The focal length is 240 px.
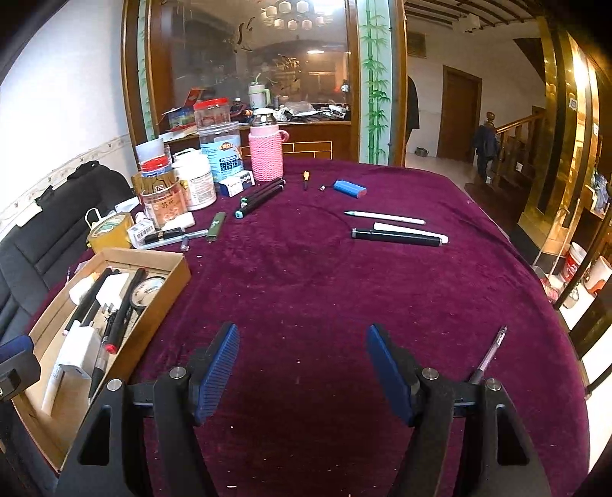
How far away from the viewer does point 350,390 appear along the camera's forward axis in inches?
6.82

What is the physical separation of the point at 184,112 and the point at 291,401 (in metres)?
1.46

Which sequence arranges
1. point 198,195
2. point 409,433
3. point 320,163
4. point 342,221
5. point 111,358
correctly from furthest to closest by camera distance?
point 320,163 > point 198,195 > point 342,221 > point 111,358 > point 409,433

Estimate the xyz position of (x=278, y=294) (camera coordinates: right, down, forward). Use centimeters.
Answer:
(-2.7, 3.5, 26.5)

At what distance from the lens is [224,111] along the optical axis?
17.02 inches

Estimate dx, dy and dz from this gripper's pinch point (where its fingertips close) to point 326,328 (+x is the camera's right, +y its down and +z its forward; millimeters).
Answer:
(23, 28, 96)

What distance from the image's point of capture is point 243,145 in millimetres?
1140

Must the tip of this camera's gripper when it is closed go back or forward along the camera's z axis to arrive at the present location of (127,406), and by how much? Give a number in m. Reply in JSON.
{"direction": "back", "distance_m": 0.077}

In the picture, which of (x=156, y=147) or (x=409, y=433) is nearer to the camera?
(x=409, y=433)

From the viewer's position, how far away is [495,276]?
262mm

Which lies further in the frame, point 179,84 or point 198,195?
point 179,84

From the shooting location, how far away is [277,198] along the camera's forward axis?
471mm

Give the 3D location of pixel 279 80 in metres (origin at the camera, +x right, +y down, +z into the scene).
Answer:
(-0.130, -1.049, 1.047)

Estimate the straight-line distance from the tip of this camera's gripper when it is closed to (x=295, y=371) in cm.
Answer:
8.5

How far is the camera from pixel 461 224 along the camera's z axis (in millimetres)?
379

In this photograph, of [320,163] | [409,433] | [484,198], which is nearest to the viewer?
[409,433]

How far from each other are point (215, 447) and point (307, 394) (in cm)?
9.0

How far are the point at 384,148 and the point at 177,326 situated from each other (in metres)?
1.40

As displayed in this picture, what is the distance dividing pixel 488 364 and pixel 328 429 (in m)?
0.17

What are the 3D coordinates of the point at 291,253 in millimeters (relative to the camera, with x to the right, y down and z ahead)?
(-14, -13, 322)

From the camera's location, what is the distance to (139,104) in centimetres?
107.2

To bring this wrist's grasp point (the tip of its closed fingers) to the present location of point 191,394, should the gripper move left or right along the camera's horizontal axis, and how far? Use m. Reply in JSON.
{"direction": "left", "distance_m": 0.038}

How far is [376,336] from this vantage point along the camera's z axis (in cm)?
10.0

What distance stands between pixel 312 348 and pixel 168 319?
0.543ft

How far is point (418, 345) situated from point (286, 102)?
1383mm

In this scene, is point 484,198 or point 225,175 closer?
point 225,175

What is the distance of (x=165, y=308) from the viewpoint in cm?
23.3
